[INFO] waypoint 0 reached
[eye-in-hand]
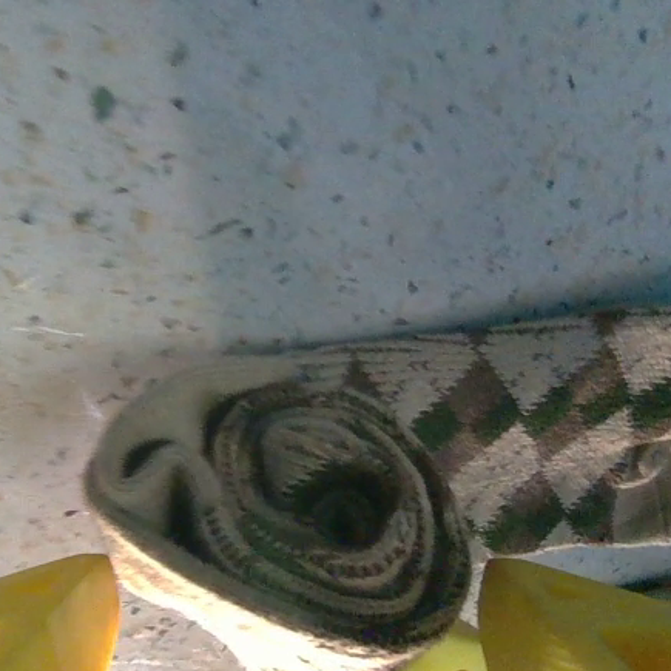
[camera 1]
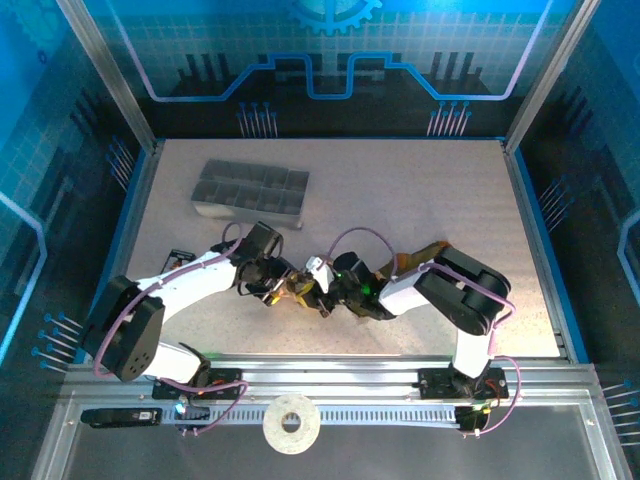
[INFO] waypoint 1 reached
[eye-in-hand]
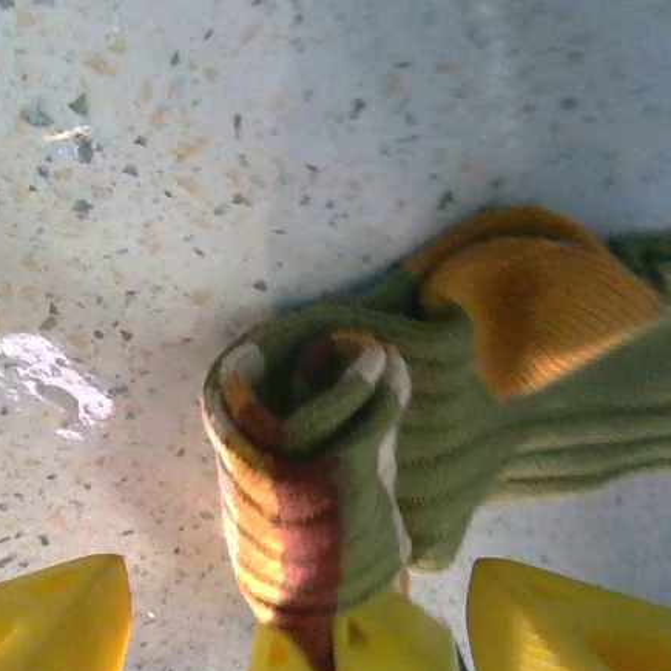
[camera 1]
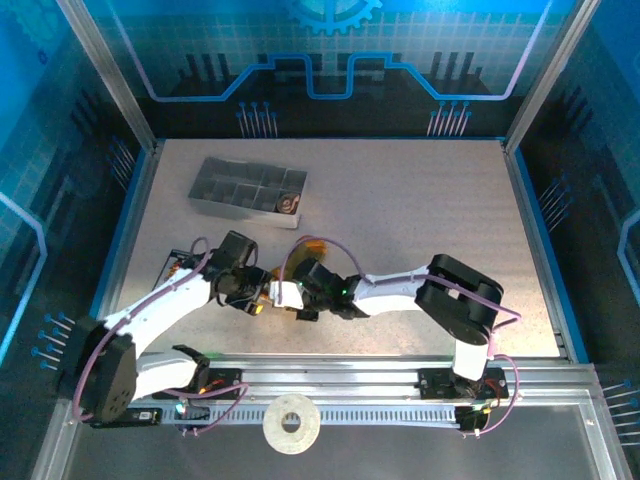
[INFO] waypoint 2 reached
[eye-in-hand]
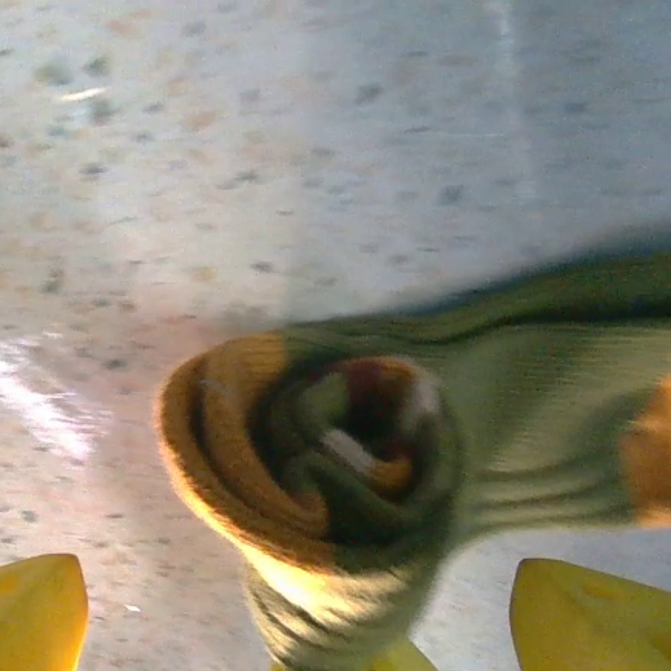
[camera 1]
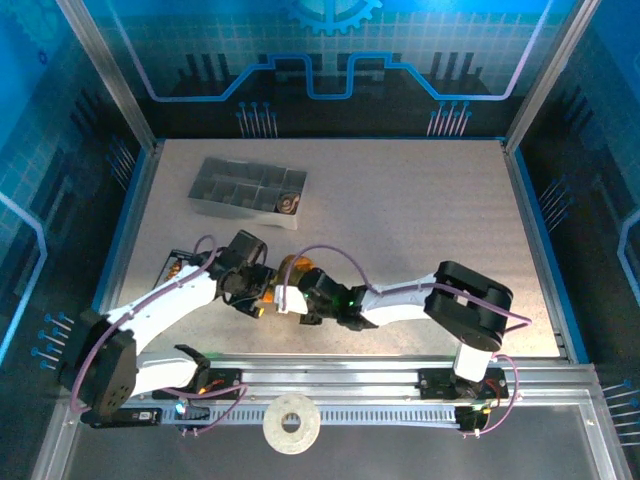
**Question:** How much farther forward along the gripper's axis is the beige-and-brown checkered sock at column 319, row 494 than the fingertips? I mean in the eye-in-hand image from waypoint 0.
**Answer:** Roughly 9 mm ahead of the tips.

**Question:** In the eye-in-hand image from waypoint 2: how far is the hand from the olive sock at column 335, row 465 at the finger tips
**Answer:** The fingertips are 22 mm from the olive sock at column 335, row 465.

